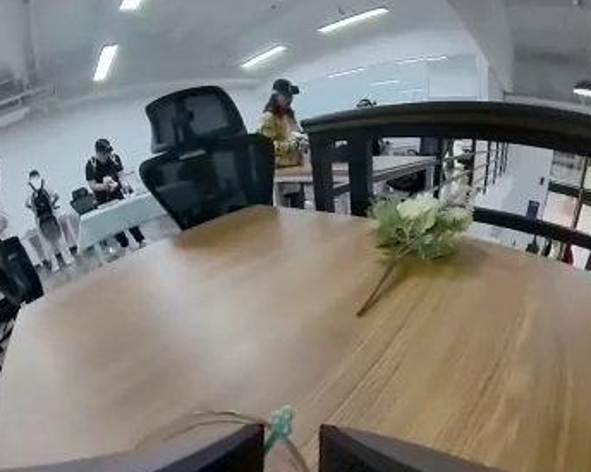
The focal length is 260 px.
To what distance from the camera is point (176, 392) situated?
218 millimetres

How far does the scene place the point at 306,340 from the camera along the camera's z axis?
0.891 ft

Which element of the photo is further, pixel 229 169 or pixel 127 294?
pixel 229 169

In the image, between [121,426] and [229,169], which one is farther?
[229,169]

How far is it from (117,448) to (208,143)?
894 millimetres

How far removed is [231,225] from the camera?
77.1cm

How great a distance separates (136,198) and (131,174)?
11.411 ft

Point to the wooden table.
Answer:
[521, 340]

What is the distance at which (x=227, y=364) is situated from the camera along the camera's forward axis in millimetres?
250

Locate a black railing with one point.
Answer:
[572,134]

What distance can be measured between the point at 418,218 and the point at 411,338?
232 millimetres

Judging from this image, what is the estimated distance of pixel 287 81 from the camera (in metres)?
2.117

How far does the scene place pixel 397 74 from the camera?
442.8 centimetres

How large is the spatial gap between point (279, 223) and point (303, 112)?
216.41 inches

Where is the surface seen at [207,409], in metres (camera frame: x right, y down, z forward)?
(-0.084, 0.155, 0.196)

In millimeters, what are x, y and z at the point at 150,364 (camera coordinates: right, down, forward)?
(-177, 145, 260)

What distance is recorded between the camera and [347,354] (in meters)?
0.244

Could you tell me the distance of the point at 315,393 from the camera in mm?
203

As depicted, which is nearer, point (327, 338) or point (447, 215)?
point (327, 338)
